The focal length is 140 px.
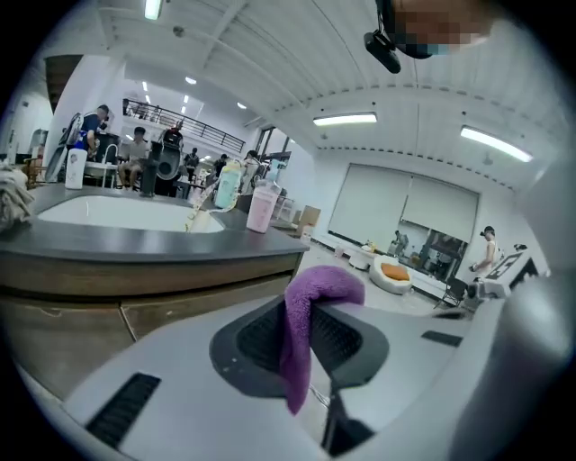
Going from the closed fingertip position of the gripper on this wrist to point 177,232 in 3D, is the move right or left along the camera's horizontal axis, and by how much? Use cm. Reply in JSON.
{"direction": "left", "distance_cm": 19.7}

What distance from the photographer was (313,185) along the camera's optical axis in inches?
162.18

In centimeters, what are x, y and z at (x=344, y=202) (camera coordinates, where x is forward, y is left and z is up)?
(357.3, -148.2, 78.1)

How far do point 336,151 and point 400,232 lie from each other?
2.883 meters

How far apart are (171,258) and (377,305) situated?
2170 mm

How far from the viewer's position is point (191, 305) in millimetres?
185

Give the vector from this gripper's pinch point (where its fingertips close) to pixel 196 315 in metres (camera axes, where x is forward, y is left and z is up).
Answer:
(0.087, 0.181, -0.104)

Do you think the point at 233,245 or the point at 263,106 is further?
the point at 263,106

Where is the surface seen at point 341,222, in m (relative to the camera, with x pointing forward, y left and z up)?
(3.608, -1.403, 0.207)

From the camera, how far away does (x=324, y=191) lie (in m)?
3.901

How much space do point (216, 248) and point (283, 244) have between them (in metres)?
0.164

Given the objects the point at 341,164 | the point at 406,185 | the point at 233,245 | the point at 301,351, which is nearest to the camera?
the point at 301,351

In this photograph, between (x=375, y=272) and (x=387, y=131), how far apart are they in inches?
108.37

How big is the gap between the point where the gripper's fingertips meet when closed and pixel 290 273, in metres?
0.275

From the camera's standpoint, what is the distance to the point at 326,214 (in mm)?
3844

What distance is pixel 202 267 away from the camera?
18.0 centimetres

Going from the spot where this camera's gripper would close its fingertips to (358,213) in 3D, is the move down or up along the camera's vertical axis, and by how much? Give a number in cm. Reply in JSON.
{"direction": "up", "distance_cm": 48.7}

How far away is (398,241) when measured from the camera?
8.931 feet

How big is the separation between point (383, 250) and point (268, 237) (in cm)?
350.5

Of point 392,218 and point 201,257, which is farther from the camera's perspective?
point 392,218

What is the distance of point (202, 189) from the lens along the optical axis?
2.582 metres

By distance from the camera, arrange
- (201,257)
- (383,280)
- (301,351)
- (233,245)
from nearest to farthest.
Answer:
(301,351), (201,257), (233,245), (383,280)

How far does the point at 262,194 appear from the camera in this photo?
0.340 meters

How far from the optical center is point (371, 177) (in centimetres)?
313.9

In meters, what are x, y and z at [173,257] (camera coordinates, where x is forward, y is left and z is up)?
(0.140, 0.149, -0.034)

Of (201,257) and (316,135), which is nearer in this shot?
(201,257)

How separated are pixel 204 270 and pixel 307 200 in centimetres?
424.5
